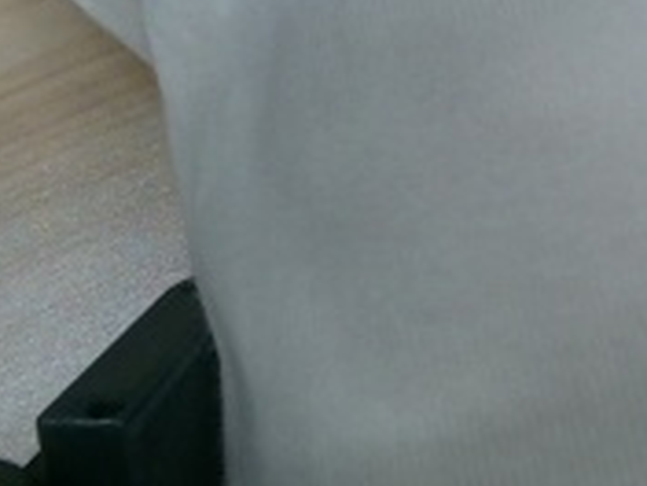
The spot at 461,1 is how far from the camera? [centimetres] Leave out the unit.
6.7
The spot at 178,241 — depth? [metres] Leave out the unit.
0.117
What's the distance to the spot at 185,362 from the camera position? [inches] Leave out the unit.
3.3
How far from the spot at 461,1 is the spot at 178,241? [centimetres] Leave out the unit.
6.2
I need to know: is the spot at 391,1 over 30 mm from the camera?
Yes
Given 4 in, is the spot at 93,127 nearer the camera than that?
No
